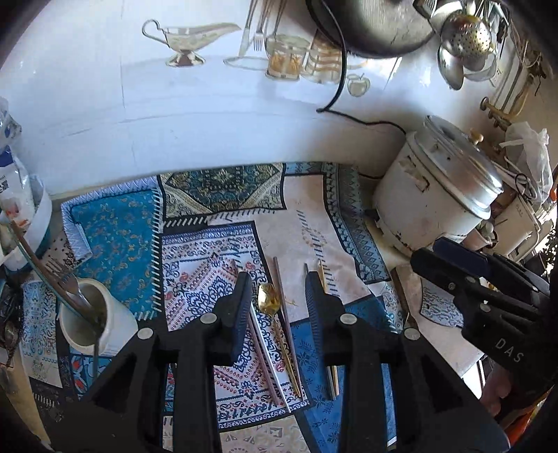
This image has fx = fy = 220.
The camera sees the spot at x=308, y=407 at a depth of 21.8 cm.
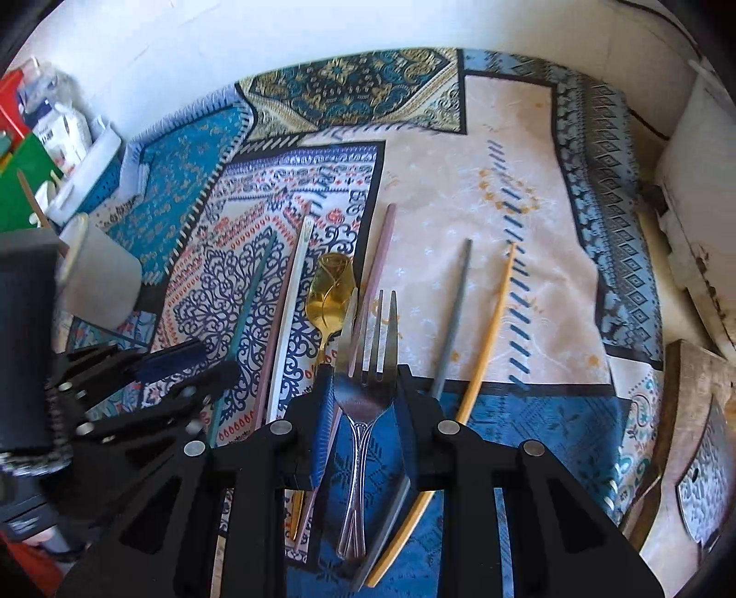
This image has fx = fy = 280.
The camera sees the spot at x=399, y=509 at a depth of 12.6 cm.
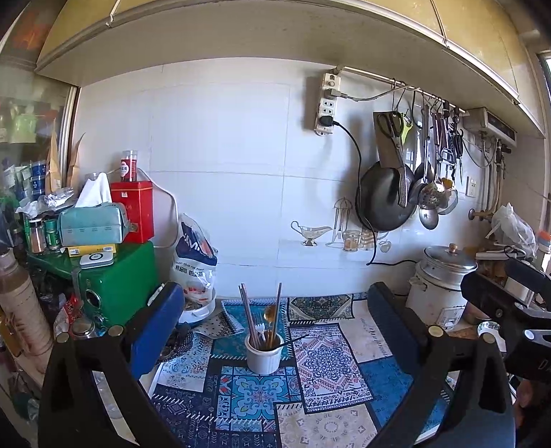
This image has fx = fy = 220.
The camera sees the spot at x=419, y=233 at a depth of 71.1 cm.
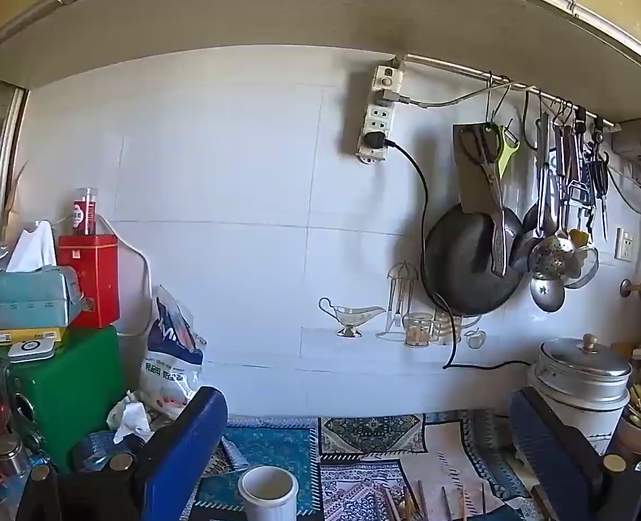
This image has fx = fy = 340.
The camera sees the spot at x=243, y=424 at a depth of 67.5 cm.
